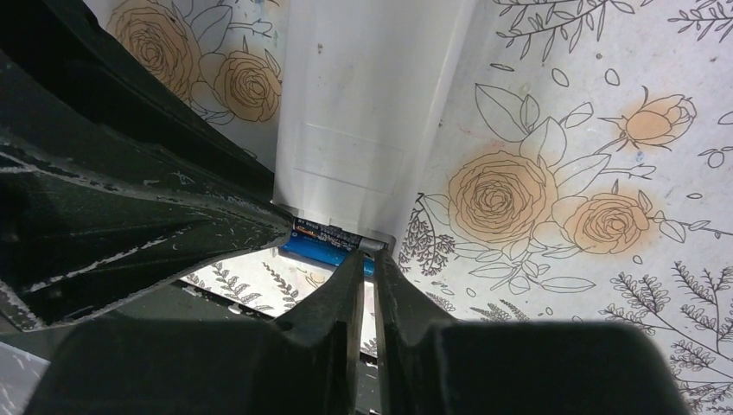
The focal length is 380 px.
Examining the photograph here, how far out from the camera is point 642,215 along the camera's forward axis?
13.6cm

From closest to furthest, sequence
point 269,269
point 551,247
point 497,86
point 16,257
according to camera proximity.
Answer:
point 16,257 → point 497,86 → point 551,247 → point 269,269

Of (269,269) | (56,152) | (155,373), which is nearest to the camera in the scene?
(155,373)

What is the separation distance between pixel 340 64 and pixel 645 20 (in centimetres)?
9.2

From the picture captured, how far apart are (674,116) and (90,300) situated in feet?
0.637

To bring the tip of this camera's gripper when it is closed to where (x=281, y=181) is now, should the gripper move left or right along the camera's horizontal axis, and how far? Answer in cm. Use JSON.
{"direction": "left", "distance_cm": 3.3}

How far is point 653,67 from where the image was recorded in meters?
0.115

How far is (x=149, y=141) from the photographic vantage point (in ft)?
0.389

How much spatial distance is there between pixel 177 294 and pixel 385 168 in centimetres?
15.0

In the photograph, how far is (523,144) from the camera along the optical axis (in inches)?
5.26

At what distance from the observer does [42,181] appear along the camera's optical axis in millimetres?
87

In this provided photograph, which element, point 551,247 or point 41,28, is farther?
point 551,247

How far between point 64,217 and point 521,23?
0.144m

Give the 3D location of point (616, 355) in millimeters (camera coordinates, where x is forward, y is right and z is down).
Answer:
(32, 21, 12)

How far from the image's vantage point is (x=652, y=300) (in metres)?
0.151

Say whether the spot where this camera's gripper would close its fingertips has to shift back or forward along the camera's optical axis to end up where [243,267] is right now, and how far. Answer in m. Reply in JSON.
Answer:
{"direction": "forward", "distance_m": 0.039}

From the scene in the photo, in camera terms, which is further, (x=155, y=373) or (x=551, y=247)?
(x=551, y=247)

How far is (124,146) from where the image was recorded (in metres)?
0.091

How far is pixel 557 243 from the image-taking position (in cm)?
14.8

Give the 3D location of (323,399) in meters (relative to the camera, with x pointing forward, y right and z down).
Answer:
(0.060, -0.008, 0.030)

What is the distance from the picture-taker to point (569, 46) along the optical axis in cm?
11.7

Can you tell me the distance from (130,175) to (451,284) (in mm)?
129

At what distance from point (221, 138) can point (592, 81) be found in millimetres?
126

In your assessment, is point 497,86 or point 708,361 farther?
point 708,361

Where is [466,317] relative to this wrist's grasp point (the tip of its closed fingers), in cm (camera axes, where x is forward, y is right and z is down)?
(2.5, 4.6, 3.1)

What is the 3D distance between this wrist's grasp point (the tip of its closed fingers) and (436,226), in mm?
32

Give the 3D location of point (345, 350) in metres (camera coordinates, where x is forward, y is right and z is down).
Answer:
(0.094, -0.006, 0.035)
